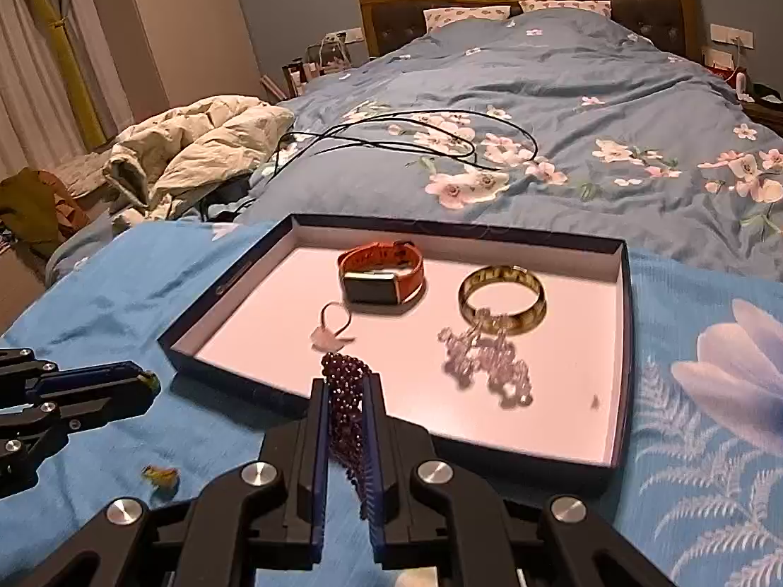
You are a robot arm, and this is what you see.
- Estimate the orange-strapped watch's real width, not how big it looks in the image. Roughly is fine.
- Approx. 61 millimeters.
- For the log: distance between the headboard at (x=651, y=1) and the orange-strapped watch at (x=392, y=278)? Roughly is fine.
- Approx. 2143 millimeters.
